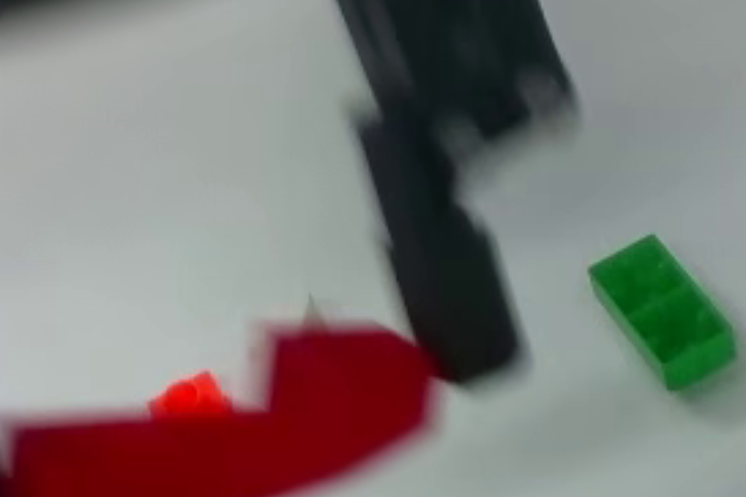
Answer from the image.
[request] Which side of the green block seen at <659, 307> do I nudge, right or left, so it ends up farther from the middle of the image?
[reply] left
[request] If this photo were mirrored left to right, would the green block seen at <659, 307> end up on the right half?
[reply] no
